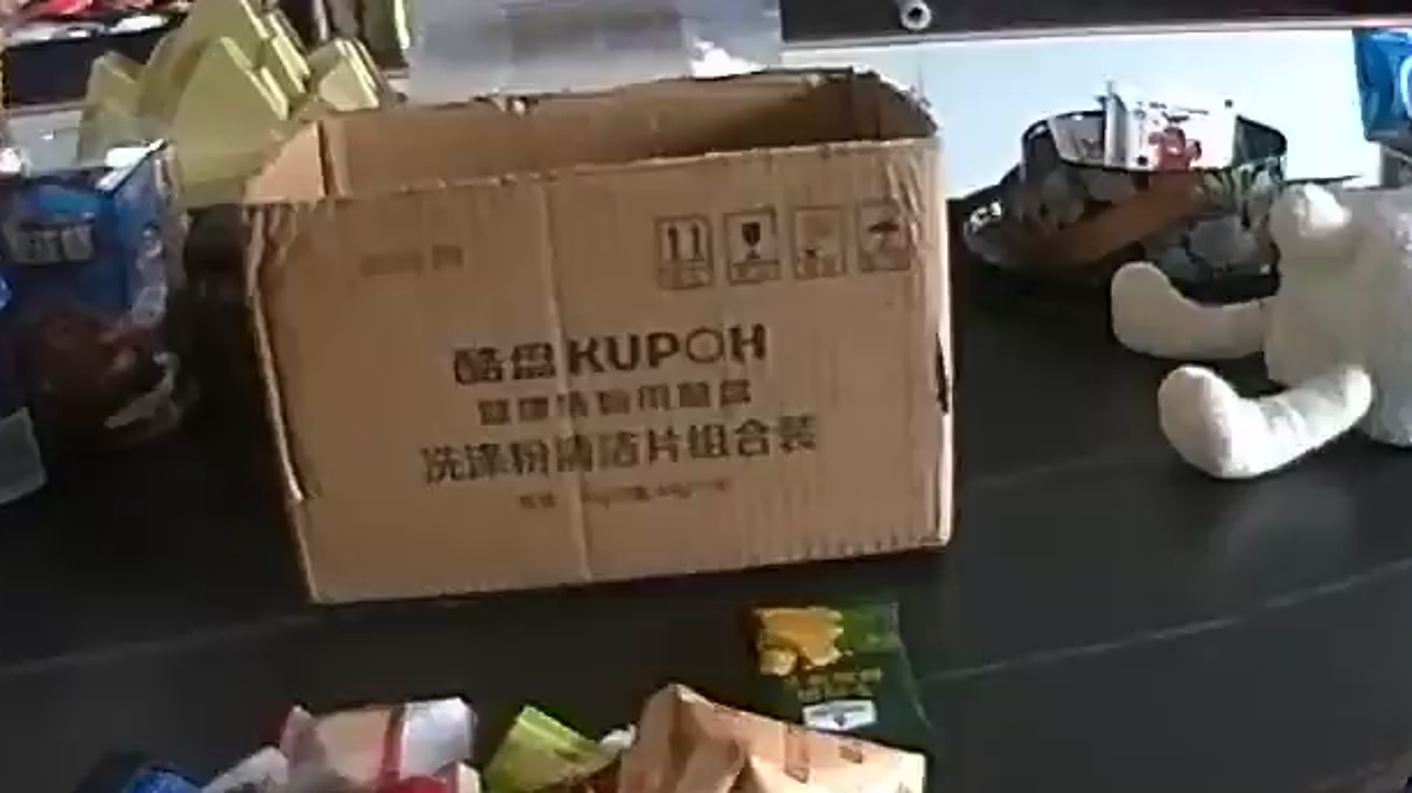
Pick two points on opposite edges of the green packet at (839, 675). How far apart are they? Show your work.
True span ~ 5.1 cm
Opposite edges: (752, 675), (918, 675)
Span in the image = 918 - 752 = 166 px
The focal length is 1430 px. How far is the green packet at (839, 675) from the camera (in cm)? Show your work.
Distance from the camera = focal length * true span / span in the image = 1430 * 5.1 / 166 = 43.9 cm
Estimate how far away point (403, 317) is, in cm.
45.0
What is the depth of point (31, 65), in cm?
159.7
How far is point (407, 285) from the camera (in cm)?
44.6
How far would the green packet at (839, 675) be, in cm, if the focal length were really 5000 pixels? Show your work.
Distance from the camera = focal length * true span / span in the image = 5000 * 5.1 / 166 = 153.6 cm
